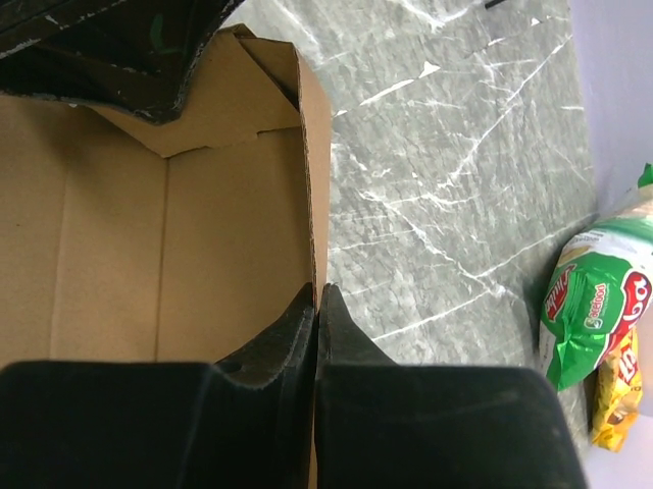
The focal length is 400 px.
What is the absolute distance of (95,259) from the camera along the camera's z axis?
179mm

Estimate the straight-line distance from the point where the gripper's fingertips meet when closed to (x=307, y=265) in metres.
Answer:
0.027

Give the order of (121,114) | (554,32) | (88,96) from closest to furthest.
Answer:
(88,96) < (121,114) < (554,32)

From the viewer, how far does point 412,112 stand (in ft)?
1.061

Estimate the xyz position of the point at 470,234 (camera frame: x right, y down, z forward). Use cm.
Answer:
(13.0, -0.7, 38.1)

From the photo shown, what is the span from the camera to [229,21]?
0.229m

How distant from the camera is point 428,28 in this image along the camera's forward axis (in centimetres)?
32.9

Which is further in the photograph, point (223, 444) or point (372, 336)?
point (372, 336)

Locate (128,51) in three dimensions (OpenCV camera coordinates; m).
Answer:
(-0.060, -0.055, 0.115)

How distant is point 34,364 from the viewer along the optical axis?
0.112ft

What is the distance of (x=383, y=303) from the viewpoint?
0.314 meters

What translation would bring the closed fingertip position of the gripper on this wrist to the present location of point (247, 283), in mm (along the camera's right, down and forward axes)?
(-34, 0, 32)

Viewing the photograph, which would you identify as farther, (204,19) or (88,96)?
(88,96)

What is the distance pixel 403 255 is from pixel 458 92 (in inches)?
6.25

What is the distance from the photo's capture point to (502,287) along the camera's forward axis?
420 mm

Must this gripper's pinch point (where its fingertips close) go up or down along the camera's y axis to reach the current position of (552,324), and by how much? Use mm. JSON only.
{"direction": "down", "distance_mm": 70}

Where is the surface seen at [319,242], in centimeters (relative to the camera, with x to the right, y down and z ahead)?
(-0.5, 0.0, 14.4)

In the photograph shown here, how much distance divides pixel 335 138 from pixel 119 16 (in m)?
0.184

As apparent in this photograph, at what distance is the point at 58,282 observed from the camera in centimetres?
16.9

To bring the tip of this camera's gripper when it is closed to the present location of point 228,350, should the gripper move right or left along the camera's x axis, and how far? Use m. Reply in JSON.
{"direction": "left", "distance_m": 0.043}

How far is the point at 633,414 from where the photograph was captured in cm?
60.9

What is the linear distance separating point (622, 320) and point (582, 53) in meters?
0.336

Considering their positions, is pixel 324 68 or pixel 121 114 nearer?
pixel 121 114

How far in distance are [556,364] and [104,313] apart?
1.449 feet

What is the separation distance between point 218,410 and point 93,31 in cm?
10.9

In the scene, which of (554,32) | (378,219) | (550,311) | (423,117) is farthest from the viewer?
(554,32)

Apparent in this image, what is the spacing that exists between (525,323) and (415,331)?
19.1 centimetres
